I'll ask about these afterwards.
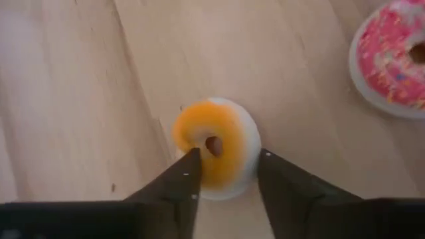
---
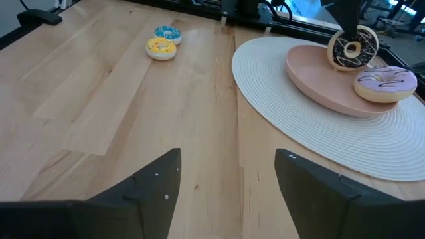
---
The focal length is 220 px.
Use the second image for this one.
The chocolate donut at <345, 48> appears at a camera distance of 38.6 cm.
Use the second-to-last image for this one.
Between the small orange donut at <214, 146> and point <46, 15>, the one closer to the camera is the small orange donut at <214, 146>.
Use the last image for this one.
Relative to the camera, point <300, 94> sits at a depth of 34.9 cm.
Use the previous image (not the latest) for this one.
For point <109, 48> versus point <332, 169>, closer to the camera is point <332, 169>.
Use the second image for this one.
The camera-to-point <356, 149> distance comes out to 28.5 cm.
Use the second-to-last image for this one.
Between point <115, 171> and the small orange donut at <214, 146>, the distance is 7.2 cm.
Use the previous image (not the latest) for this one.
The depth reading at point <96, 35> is 14.4 cm.
